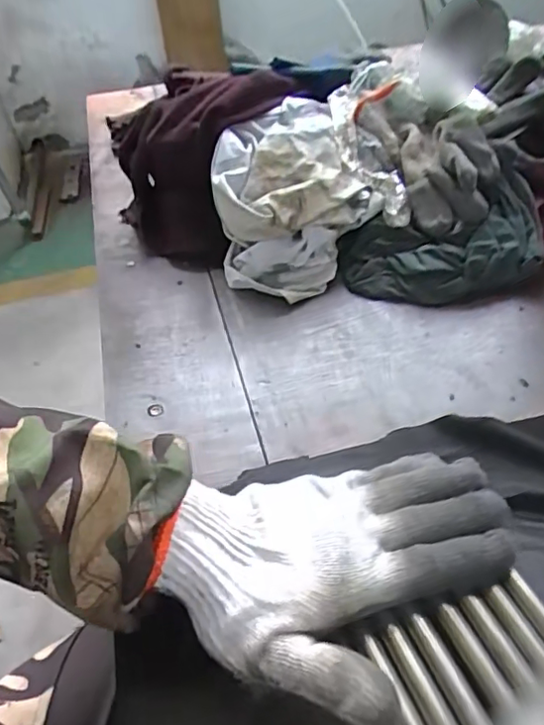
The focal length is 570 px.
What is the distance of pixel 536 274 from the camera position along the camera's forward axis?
496mm

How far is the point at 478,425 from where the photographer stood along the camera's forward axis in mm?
384

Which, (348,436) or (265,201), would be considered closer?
(348,436)

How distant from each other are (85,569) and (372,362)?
26.3cm

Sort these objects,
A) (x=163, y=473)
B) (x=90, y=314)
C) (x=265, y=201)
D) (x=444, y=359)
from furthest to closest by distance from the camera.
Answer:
(x=90, y=314) → (x=265, y=201) → (x=444, y=359) → (x=163, y=473)

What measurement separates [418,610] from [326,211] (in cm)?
34.8

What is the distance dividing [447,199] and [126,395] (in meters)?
0.330

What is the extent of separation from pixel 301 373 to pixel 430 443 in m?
0.112

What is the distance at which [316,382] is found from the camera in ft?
1.428

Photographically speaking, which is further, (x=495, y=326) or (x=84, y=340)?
(x=84, y=340)

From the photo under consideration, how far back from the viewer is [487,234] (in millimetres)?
505

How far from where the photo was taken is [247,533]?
0.290m

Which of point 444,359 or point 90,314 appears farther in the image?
point 90,314

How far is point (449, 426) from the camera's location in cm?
39.3

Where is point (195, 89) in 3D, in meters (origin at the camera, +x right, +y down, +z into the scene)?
(-0.081, -0.291, 0.617)

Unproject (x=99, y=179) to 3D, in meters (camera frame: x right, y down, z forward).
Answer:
(-0.204, -0.216, 0.686)

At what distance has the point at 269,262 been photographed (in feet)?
1.687

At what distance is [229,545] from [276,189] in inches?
13.36

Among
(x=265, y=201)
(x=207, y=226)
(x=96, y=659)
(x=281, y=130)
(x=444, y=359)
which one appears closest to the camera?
(x=96, y=659)

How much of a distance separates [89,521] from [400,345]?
0.284 m

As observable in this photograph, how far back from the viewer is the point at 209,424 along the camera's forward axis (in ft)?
1.353

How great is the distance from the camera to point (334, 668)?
242mm

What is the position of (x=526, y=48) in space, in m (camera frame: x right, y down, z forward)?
(0.278, -0.343, 0.628)
